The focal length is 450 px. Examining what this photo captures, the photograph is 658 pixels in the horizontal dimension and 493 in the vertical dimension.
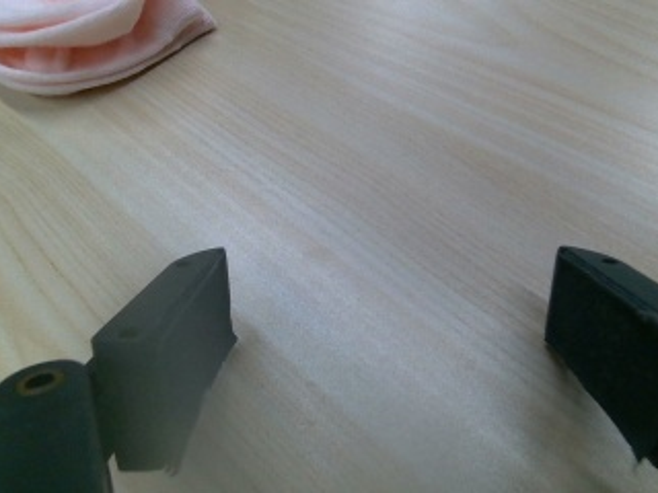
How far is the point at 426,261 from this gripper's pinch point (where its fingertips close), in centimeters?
1.2

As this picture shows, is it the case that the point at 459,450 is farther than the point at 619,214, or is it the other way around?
the point at 619,214

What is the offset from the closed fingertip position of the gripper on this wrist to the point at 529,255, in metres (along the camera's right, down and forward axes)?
(0.037, -0.004, 0.001)

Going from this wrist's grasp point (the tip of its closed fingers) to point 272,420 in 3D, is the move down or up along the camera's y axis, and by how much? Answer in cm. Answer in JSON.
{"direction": "down", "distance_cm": 3.2}

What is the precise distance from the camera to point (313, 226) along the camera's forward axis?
0.123 meters

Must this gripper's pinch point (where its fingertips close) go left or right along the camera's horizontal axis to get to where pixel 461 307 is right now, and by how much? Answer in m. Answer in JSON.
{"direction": "right", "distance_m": 0.018}

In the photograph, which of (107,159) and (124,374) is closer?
(124,374)

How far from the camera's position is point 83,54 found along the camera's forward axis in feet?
0.492

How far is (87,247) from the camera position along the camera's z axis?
12.6cm

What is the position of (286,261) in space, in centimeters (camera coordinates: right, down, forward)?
(-1.1, 0.4, 11.8)

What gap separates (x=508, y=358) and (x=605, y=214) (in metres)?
0.051

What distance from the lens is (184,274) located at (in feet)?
0.264

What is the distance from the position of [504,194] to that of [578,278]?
52 millimetres

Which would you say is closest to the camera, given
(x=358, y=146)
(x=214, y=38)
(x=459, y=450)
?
(x=459, y=450)

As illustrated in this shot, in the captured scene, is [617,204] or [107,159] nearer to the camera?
[617,204]

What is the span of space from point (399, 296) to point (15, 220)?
0.369 feet

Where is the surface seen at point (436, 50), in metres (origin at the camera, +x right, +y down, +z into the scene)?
(0.038, -0.070, 0.156)

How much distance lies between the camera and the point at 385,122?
141 millimetres

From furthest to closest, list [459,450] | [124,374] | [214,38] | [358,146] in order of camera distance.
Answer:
[214,38]
[358,146]
[459,450]
[124,374]

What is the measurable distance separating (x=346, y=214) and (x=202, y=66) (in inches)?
3.29

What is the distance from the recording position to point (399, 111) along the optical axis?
0.467 ft

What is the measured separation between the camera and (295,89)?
5.97 inches

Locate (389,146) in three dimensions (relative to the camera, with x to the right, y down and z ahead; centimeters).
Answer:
(1.9, -3.0, 13.5)

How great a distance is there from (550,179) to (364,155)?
2.12 inches

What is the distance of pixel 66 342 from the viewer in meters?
0.113

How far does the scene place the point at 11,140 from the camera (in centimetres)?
15.0

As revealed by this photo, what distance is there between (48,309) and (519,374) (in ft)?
0.384
